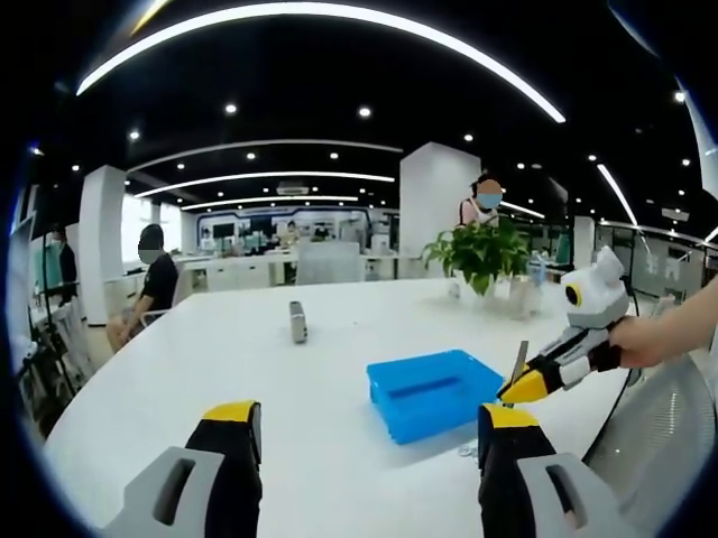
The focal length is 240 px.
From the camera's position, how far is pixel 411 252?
347.5 cm

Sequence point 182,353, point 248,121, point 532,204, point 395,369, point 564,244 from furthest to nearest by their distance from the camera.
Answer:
point 532,204 > point 248,121 > point 564,244 > point 182,353 > point 395,369

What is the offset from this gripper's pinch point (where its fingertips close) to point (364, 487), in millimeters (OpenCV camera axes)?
(-11, 137, 61)

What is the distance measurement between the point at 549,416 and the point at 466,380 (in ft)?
0.514

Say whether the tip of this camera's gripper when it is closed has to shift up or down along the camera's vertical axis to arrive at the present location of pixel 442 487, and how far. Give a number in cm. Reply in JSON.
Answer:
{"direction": "down", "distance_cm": 13.9}

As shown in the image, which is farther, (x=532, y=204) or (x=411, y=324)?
(x=532, y=204)

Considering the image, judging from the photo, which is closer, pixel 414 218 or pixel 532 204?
pixel 414 218

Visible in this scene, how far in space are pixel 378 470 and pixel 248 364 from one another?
12.57 inches

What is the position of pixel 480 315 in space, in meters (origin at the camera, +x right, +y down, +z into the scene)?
(0.351, 0.078, 0.703)

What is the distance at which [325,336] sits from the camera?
54.9cm

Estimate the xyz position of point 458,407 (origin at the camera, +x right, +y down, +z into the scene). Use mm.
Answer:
(103, 138, 244)

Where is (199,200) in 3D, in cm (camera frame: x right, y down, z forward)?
(-423.6, -224.8, 436.0)

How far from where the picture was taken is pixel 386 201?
487.4 centimetres

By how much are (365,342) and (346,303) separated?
0.335 m

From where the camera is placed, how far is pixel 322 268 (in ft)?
5.457

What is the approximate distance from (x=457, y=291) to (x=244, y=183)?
17.556ft

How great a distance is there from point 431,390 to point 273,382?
0.258m

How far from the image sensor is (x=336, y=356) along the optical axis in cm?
45.5

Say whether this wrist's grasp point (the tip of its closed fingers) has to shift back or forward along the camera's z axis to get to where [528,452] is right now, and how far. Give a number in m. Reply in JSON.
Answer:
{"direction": "back", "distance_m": 0.061}

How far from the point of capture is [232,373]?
0.358 meters

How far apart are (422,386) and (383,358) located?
12.1 cm

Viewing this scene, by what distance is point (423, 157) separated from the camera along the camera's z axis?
3.032 meters

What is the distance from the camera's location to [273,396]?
12.48 inches

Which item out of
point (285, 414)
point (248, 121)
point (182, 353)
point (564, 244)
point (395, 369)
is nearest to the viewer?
point (285, 414)

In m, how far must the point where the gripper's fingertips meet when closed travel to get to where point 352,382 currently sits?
0.274

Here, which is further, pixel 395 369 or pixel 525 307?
pixel 525 307

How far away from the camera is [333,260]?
66.87 inches
